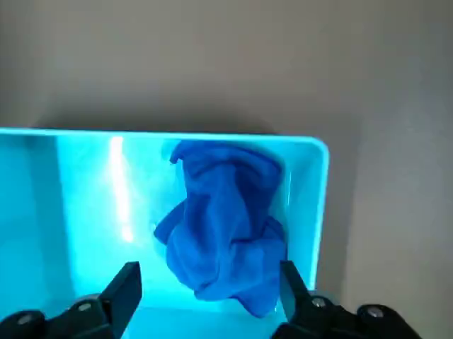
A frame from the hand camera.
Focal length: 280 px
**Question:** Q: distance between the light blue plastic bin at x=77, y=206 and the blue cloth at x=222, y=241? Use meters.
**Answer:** approx. 0.192 m

